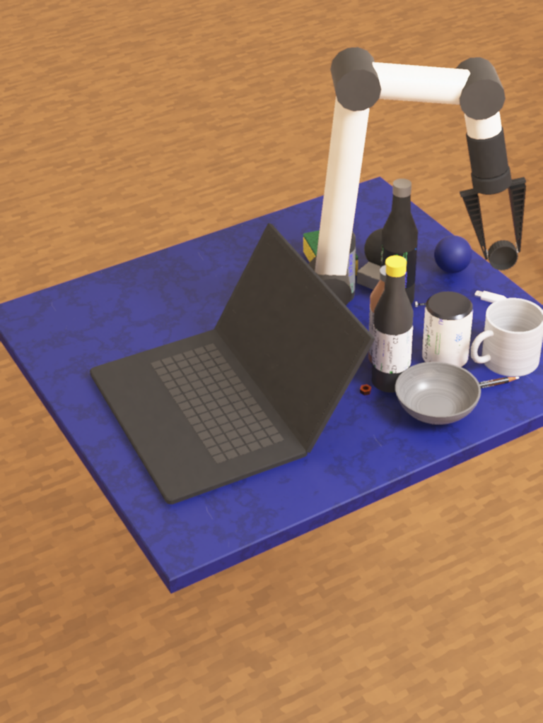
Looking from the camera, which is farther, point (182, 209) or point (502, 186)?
point (182, 209)

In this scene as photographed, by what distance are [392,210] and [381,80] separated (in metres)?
0.313

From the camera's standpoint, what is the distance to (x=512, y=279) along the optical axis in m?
3.769

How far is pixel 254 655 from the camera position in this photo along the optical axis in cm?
273.4

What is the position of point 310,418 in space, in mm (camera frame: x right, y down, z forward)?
(58, 85, 1896)

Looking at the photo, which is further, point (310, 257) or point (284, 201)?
point (284, 201)

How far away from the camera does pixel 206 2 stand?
5.348 metres

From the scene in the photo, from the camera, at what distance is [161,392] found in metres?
2.006

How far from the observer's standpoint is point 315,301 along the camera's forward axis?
192.6 cm

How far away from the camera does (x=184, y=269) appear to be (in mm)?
2285

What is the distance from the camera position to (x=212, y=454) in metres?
1.893

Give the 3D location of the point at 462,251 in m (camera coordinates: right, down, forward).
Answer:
(0.331, -0.191, 2.212)

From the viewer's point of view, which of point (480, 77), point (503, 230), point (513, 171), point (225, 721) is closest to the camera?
point (480, 77)

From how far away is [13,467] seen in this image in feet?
10.500

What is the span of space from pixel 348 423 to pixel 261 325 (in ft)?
0.704

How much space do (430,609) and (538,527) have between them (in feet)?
1.202

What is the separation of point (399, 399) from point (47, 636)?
1.218m
